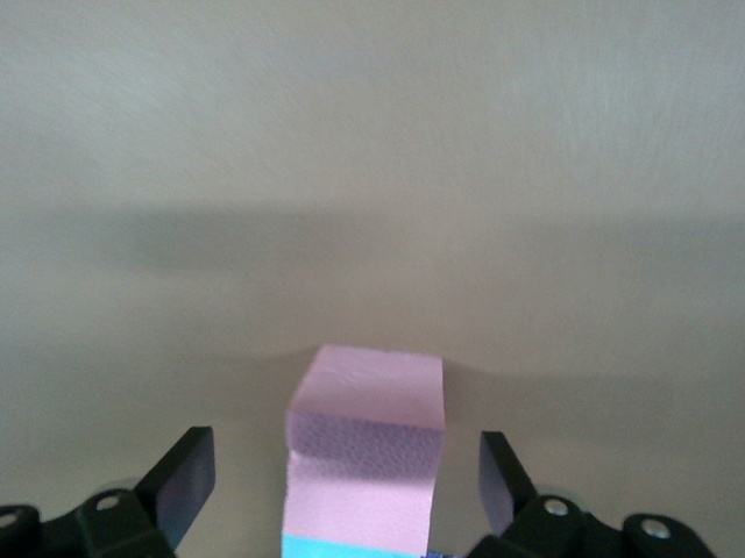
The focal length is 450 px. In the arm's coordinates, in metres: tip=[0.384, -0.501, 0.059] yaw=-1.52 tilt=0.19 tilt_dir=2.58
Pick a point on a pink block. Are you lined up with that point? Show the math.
Pink block: pixel (366, 448)
Where the gripper would land: (350, 444)
Offset right in the picture ≈ 0.006 m
Offset up in the picture ≈ -0.002 m
Picture right, in the arm's axes = (cos(yaw), sin(yaw)) = (cos(-1.52), sin(-1.52)) = (0.051, -0.999)
Picture up, in the arm's axes = (-sin(yaw), cos(yaw)) = (0.999, 0.051)
Move = offset right · picture right + offset up · picture up = 0.006 · (0.051, -0.999) + (-0.002) · (0.999, 0.051) = (-0.002, -0.006) m
New position = tip + move = (0.384, -0.501) + (-0.002, -0.006) = (0.382, -0.507) m
Length of the move = √((-0.002)² + (-0.006)²) = 0.006 m
Lined up (within 0.02 m)? 0.006 < 0.02, so yes
